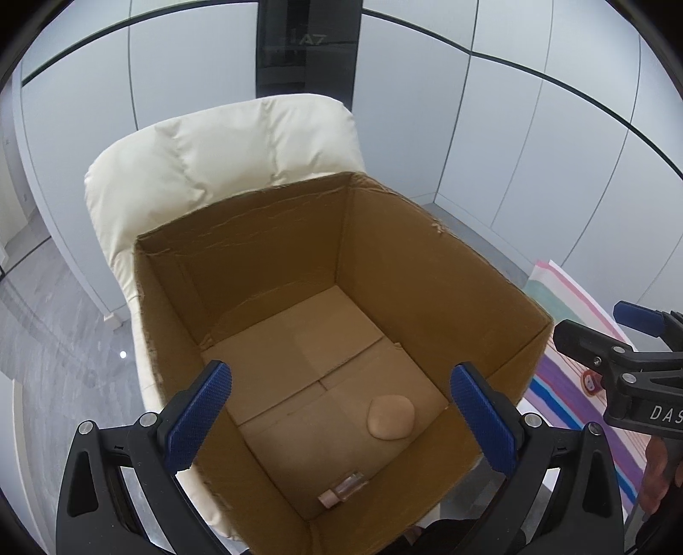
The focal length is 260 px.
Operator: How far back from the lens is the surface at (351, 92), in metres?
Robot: Close to 0.761 metres.
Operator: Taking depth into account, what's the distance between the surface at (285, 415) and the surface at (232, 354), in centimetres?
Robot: Somewhere around 12.0 centimetres.
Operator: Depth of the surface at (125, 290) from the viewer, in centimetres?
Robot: About 28.4 centimetres from the camera.
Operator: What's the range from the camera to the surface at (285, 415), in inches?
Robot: Looks like 12.0 inches.
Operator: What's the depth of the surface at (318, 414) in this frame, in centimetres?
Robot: I'd estimate 31.0 centimetres.
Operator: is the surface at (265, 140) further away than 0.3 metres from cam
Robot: Yep.
